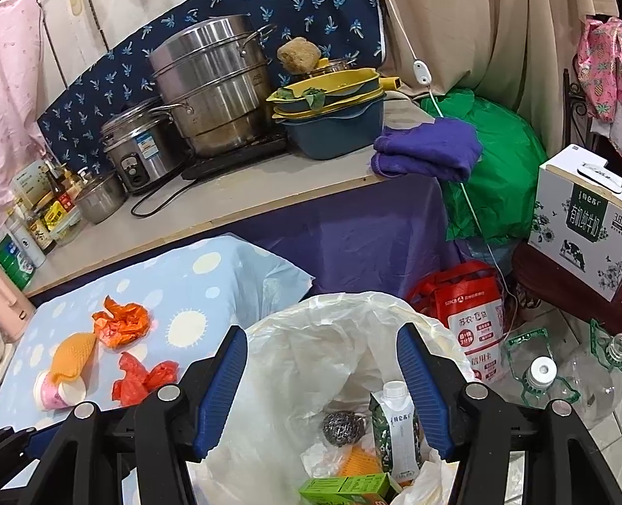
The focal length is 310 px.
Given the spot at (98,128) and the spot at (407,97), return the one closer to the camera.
spot at (407,97)

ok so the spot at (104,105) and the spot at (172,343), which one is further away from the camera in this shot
spot at (104,105)

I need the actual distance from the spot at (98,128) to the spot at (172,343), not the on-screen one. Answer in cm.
109.0

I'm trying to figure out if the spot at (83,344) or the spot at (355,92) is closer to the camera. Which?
spot at (83,344)

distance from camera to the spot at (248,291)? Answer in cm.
48.5

